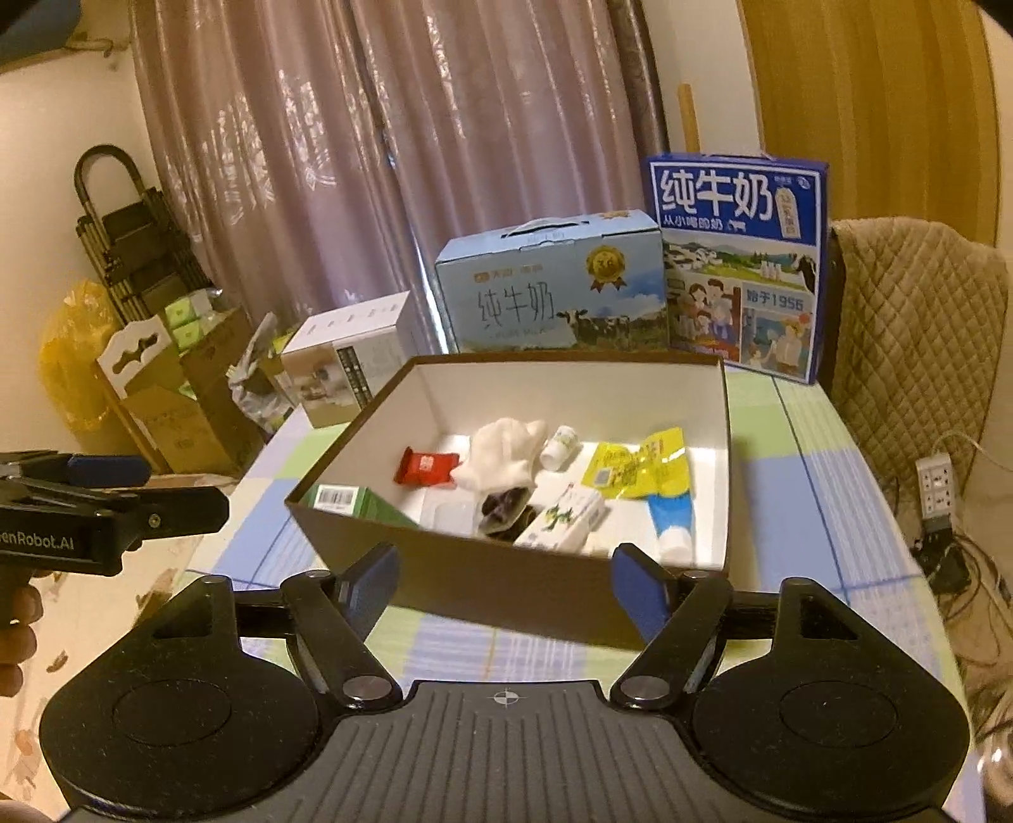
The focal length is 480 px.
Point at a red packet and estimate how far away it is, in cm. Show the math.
Position in the image: (425, 468)
Opposite edges: (398, 466), (452, 473)
Span in pixels = sqrt((452 - 398)^2 + (473 - 466)^2) = 54 px
True span: about 6.2 cm
Distance = focal length * true span / span in pixels = 480 * 6.2 / 54 = 55.1 cm
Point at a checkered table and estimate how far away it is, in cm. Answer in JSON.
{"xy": [791, 494], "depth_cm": 40.0}
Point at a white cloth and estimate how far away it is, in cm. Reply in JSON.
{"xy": [503, 459], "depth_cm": 48.9}
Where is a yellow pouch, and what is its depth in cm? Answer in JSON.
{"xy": [637, 471], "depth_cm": 45.4}
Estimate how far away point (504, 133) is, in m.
1.243
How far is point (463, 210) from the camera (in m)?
1.394
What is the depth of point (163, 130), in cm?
122.6
